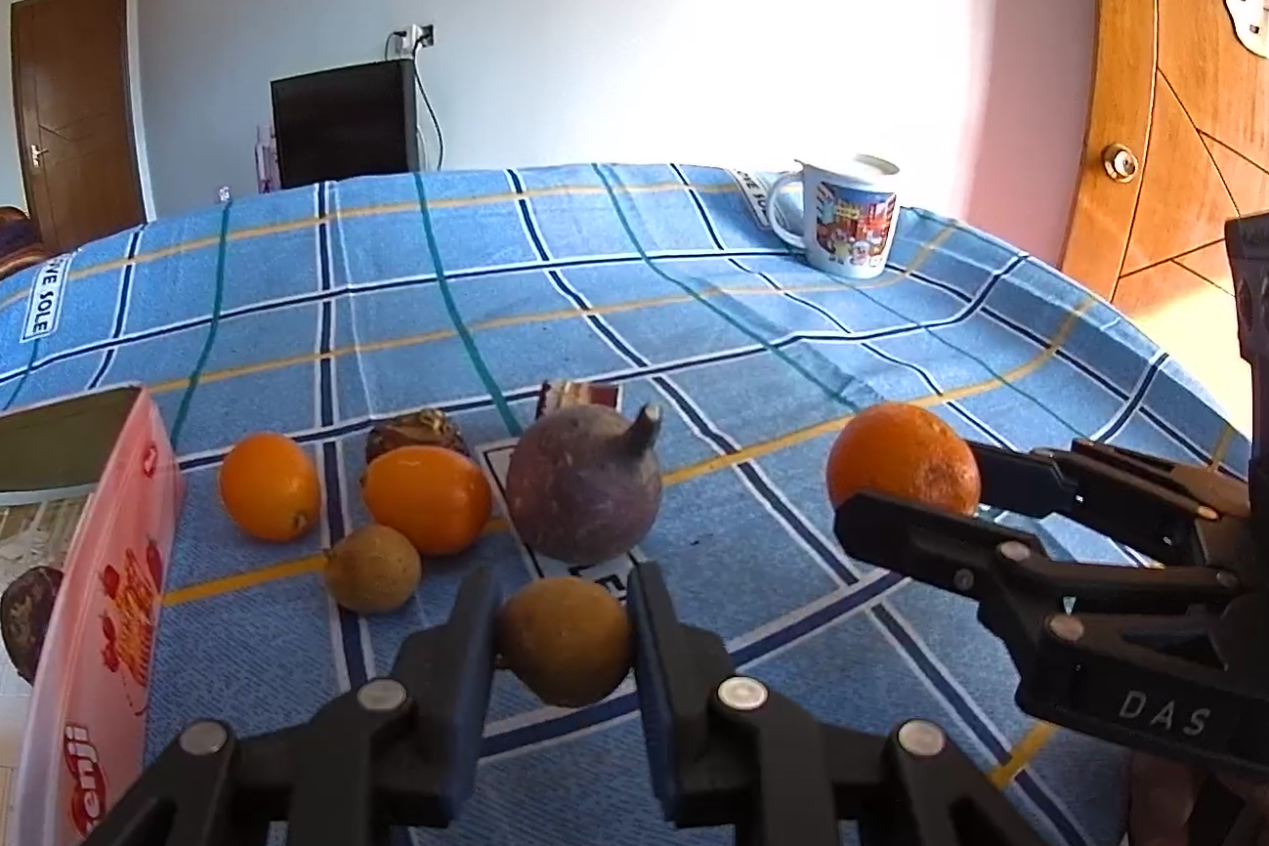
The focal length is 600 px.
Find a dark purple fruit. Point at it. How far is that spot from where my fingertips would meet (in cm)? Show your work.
Where the fingertips would meet: pixel (561, 586), depth ≈ 13.1 cm
Dark purple fruit: pixel (581, 487), depth ≈ 16.6 cm
Forward = object depth - fingertip depth = 16.6 - 13.1 = 3.5 cm
Right of the fingertips ≈ 0.6 cm
Down from the fingertips ≈ -1.9 cm
Straight-line distance = √(forward² + right² + down²) = √(3.5² + 0.6² + (-1.9)²) = 4.0 cm
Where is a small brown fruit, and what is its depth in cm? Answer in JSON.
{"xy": [566, 638], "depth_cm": 10.1}
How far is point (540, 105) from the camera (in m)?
1.371
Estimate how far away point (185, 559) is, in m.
0.181
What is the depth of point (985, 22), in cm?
69.2
